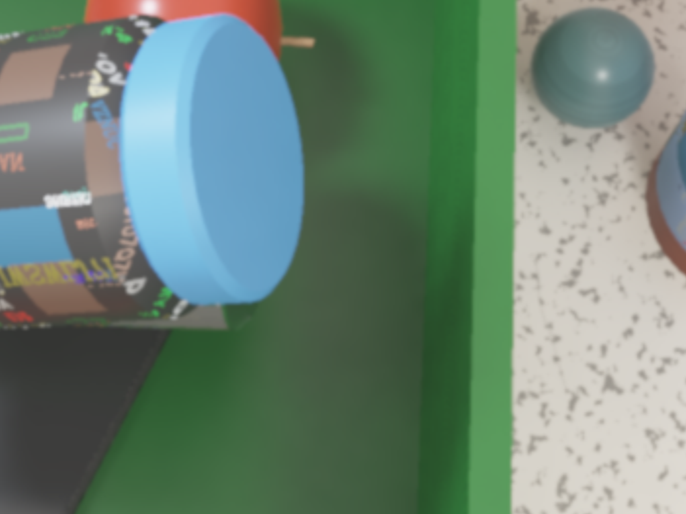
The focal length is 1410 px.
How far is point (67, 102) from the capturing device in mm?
268

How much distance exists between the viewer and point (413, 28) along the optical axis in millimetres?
485

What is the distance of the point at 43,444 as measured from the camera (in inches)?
16.63

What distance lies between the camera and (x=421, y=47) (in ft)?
1.583

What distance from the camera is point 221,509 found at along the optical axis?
16.83 inches

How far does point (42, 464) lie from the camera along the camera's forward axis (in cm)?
42.1

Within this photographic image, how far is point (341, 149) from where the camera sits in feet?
1.537

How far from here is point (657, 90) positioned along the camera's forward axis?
48.5 centimetres
